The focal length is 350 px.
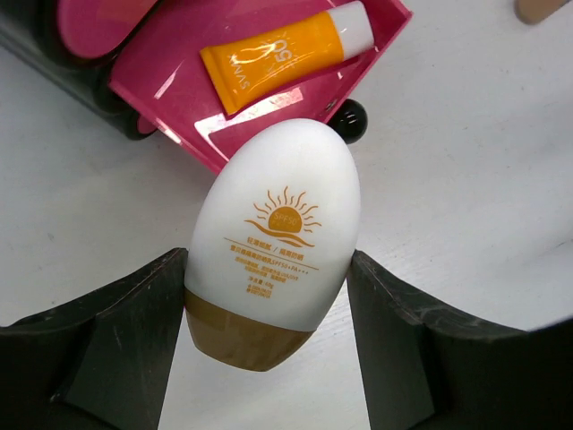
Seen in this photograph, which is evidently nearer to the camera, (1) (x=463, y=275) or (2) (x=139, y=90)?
(2) (x=139, y=90)

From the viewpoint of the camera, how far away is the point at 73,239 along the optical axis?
0.284m

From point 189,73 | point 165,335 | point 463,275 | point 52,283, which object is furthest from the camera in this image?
point 463,275

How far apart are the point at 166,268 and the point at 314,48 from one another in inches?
7.24

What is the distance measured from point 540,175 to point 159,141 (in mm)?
365

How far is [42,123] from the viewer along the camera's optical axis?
28.6 centimetres

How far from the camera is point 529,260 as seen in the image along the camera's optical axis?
0.338 m

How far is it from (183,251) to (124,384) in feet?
0.204

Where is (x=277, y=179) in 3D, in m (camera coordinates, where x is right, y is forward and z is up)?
(-0.001, 0.123, 0.014)

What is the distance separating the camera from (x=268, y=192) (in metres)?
0.123

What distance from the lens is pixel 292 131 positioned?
127mm

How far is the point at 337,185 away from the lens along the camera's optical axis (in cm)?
12.8

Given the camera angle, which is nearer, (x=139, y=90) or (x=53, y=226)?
(x=139, y=90)

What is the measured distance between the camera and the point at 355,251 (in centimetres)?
14.2

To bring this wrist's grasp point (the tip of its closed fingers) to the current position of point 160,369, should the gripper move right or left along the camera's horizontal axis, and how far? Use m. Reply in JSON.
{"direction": "left", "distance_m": 0.034}

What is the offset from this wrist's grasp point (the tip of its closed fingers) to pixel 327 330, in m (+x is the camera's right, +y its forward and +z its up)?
(0.047, 0.158, -0.081)

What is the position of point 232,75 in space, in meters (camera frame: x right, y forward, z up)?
(-0.031, 0.227, 0.092)

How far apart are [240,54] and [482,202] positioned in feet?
0.858

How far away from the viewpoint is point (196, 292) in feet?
0.433

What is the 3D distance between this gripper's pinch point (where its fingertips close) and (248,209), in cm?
3.3

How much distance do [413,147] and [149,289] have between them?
292 mm

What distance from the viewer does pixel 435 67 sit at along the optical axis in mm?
338

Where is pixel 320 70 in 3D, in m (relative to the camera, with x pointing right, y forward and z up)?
(0.028, 0.244, 0.103)

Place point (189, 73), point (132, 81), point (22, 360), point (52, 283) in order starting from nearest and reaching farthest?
point (22, 360) < point (132, 81) < point (189, 73) < point (52, 283)

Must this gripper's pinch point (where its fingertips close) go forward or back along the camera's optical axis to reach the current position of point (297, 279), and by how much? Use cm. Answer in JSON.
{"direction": "back", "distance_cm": 2.4}

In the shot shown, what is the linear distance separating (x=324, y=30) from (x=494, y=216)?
239mm

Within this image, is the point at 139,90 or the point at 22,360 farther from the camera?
the point at 139,90
